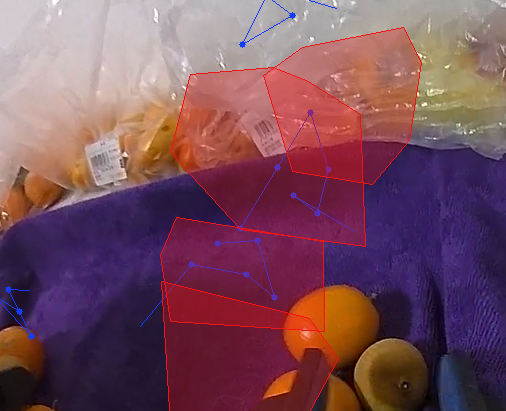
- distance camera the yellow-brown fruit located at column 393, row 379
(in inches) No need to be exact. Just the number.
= 5
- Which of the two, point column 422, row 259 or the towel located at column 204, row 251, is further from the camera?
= towel located at column 204, row 251
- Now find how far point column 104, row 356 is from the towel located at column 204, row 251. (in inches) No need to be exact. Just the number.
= 3
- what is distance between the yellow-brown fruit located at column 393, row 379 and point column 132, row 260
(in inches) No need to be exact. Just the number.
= 8
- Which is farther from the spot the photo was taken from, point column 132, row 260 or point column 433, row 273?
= point column 132, row 260
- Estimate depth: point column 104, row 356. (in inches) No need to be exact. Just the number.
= 9
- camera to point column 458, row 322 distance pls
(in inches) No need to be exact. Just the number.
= 5
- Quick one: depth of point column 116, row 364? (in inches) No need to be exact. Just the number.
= 8
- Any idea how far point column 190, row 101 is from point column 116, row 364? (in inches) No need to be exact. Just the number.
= 6
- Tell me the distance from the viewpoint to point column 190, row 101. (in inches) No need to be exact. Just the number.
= 11
